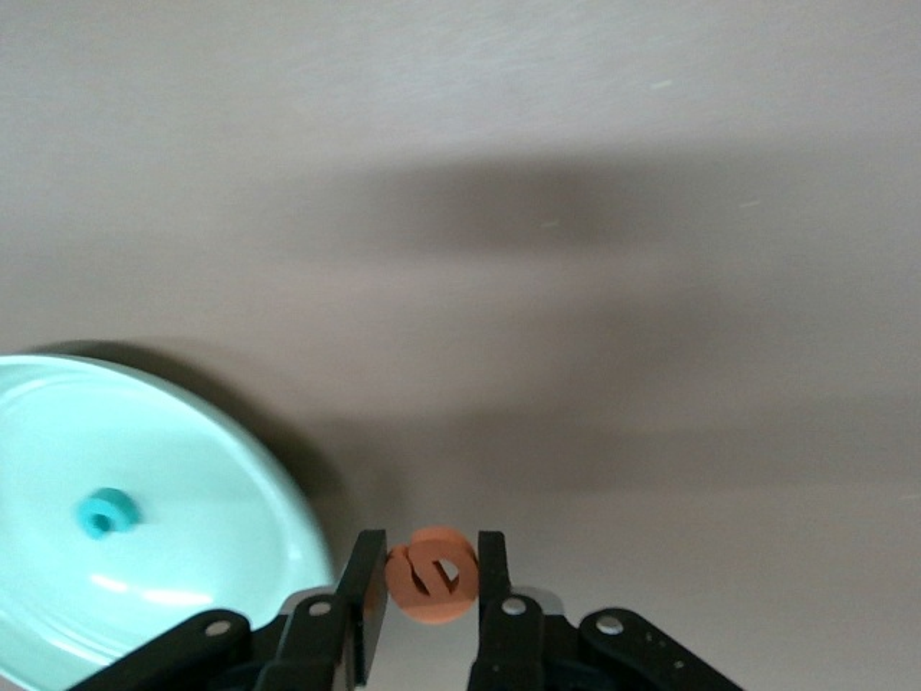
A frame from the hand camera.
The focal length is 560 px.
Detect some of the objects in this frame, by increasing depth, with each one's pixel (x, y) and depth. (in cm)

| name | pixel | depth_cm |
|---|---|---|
| teal plastic ring | [107, 511] | 24.1 |
| light green plate | [133, 507] | 24.3 |

